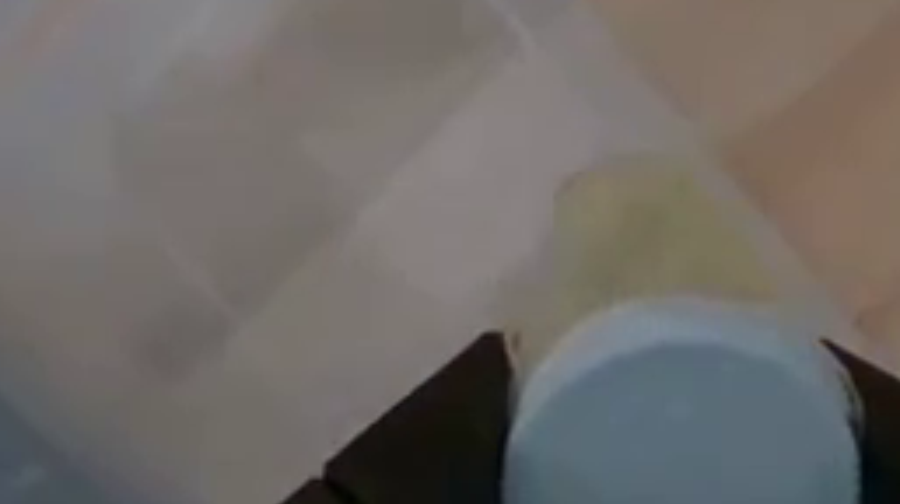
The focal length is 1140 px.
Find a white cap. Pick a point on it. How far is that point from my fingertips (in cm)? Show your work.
Where the fingertips would meet: pixel (667, 394), depth ≈ 11.0 cm
White cap: pixel (681, 446), depth ≈ 7.8 cm
Forward = object depth − fingertip depth = 7.8 − 11.0 = -3.2 cm
Right of the fingertips ≈ -0.2 cm
Down from the fingertips ≈ -0.2 cm
Distance = √(forward² + right² + down²) = √((-3.2)² + (-0.2)² + (-0.2)²) = 3.2 cm
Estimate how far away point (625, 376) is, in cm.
7.8
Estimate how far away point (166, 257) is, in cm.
28.0
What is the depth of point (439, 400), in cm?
8.7
